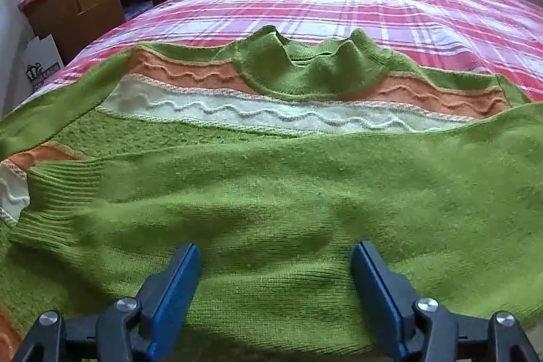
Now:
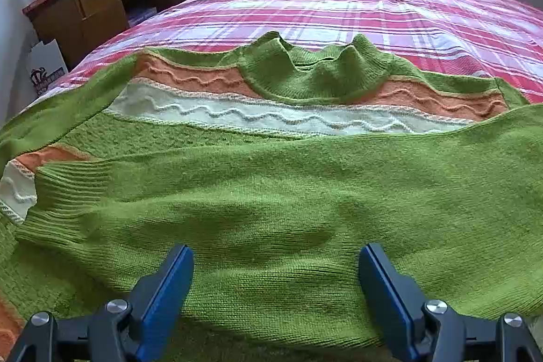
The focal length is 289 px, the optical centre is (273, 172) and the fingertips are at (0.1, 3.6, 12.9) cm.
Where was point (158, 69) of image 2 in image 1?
[151, 65]
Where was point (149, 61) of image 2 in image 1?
[143, 56]
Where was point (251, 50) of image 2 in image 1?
[246, 44]
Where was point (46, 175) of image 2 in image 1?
[39, 176]
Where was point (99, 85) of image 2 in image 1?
[92, 81]
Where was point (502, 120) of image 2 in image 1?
[503, 119]
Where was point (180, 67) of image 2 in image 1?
[174, 62]
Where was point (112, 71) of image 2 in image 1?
[105, 67]
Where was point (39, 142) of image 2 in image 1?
[32, 141]
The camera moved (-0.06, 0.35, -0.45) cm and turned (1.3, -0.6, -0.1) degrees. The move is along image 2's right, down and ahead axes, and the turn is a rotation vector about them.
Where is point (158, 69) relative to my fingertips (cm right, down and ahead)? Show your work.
In image 1: (151, 65)
Lens distortion: too large to triangulate
Estimated depth ≈ 24.4 cm
Right of the camera ≈ -10.9 cm
Down from the camera ≈ -9.7 cm
Offset = (right, down, depth) − fingertips = (-10.9, -9.7, 24.4) − (0.1, 3.6, 12.9) = (-11.0, -13.3, 11.5) cm
Between the fingers? no
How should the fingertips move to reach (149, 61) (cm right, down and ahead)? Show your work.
In image 1: (143, 56)
Lens distortion: too large to triangulate
Estimated depth ≈ 24.7 cm
Right of the camera ≈ -12.1 cm
Down from the camera ≈ -10.8 cm
Offset = (right, down, depth) − fingertips = (-12.1, -10.8, 24.7) − (0.1, 3.6, 12.9) = (-12.2, -14.4, 11.8) cm
Between the fingers? no
